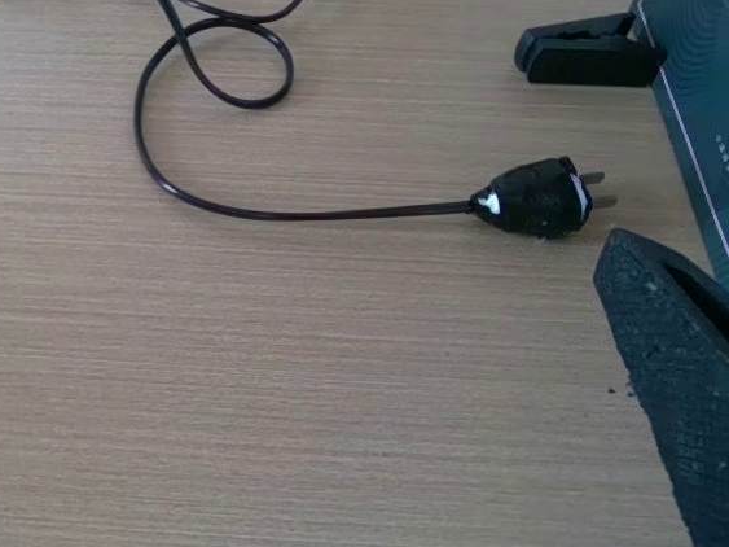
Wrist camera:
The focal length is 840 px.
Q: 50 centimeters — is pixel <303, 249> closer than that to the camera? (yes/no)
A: yes
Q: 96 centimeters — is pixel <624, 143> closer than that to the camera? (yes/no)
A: yes
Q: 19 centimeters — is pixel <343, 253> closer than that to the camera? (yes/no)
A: no
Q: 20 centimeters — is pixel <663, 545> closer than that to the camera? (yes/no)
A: no
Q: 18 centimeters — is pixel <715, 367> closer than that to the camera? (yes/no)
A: yes
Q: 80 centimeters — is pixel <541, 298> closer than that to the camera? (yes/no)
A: yes
